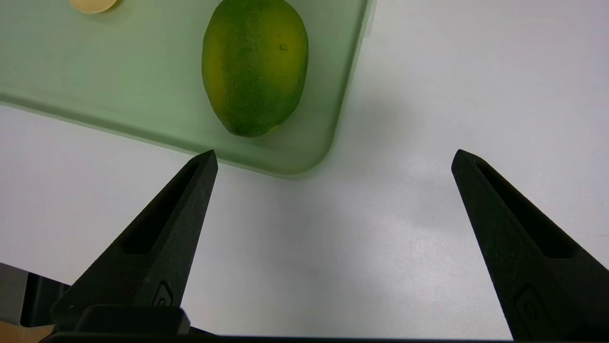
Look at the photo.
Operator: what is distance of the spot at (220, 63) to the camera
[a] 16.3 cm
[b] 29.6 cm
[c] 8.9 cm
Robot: [a] 16.3 cm
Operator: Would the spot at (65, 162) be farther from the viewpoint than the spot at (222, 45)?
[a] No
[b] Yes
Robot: [b] Yes
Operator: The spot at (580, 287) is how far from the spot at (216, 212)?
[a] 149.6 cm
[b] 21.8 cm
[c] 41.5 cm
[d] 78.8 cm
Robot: [b] 21.8 cm
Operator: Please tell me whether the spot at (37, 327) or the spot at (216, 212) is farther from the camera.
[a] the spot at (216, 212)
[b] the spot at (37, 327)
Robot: [b] the spot at (37, 327)
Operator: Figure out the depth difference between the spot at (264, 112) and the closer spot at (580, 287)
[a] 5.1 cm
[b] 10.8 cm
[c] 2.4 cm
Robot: [b] 10.8 cm
